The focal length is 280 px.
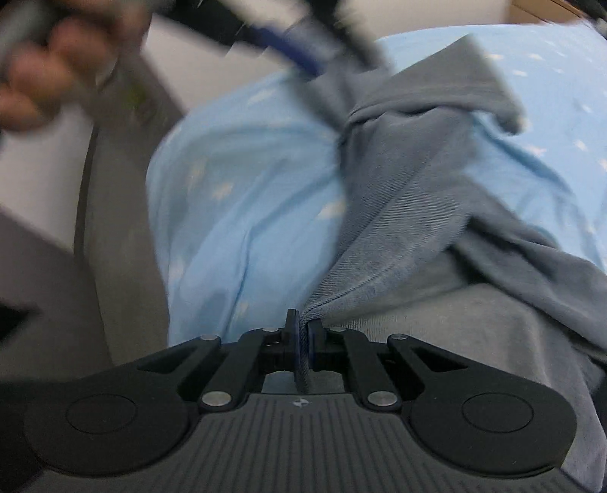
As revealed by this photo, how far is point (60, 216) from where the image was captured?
1218 mm

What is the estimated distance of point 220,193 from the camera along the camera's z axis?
0.25 metres

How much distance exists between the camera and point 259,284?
19.8 centimetres

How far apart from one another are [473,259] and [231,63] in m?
0.83

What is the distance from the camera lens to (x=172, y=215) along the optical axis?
10.20 inches

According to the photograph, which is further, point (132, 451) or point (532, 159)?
point (532, 159)

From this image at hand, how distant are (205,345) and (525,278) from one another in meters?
0.17

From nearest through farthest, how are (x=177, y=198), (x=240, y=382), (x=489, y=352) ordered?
(x=240, y=382)
(x=489, y=352)
(x=177, y=198)

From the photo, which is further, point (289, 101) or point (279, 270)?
point (289, 101)

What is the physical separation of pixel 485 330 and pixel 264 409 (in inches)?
5.37

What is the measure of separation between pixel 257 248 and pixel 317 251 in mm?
45

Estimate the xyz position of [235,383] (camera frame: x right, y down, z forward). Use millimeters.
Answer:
(-16, 33, 62)

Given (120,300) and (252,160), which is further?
(120,300)

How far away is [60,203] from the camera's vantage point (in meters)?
1.23

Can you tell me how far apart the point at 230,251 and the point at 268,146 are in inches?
4.46

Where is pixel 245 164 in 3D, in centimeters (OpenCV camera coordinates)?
(-5.3, -7.9, 25.6)

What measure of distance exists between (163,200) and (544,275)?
0.34 meters

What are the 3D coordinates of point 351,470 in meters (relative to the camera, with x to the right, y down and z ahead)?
(0.008, 0.037, 0.036)

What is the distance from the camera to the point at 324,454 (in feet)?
0.13

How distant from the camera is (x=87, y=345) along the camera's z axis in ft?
3.04

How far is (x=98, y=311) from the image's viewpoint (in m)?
1.11

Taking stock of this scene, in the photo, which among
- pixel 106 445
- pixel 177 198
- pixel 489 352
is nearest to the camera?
pixel 106 445

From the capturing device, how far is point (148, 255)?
1.12 meters
